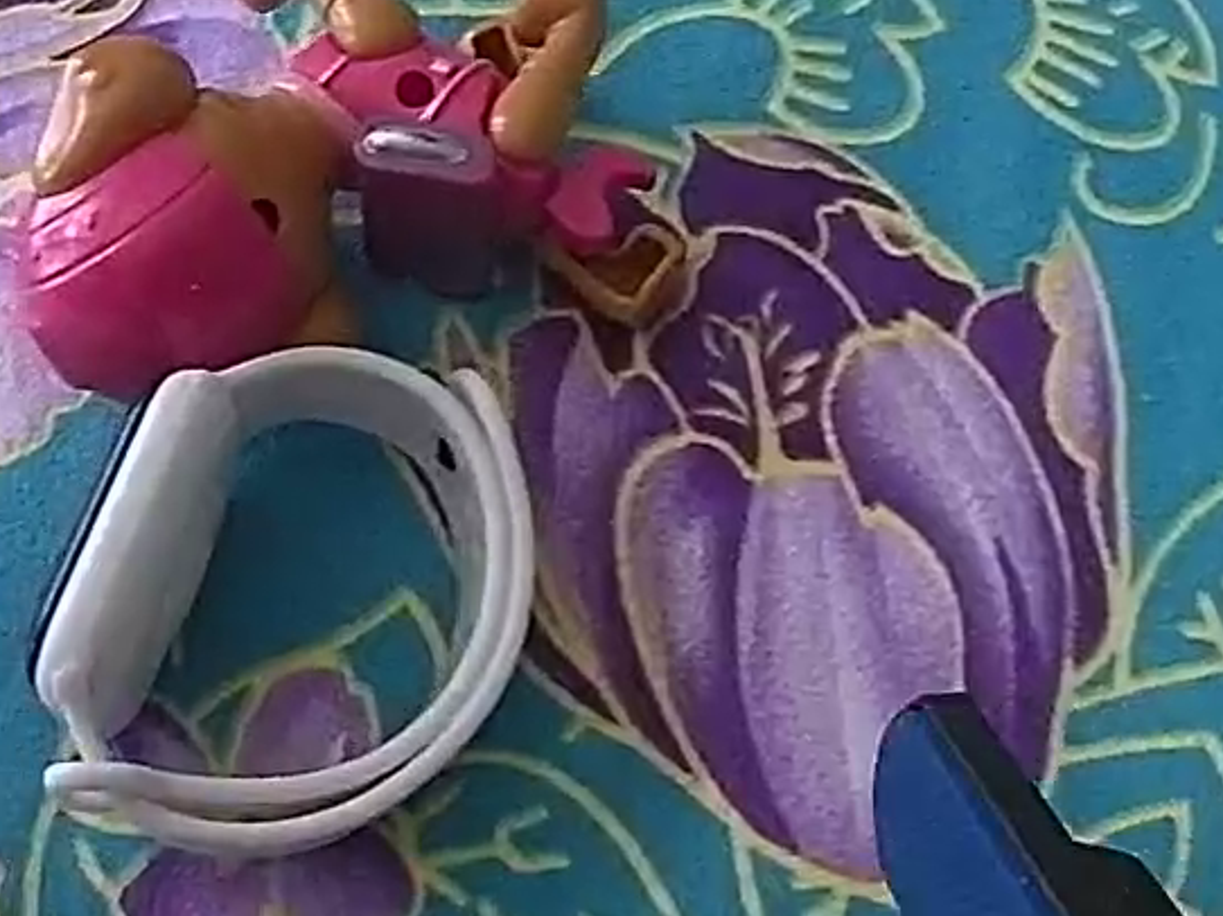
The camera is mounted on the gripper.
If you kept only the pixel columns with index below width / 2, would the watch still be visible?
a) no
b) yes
b)

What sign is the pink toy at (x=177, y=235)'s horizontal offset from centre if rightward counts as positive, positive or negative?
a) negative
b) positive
a)

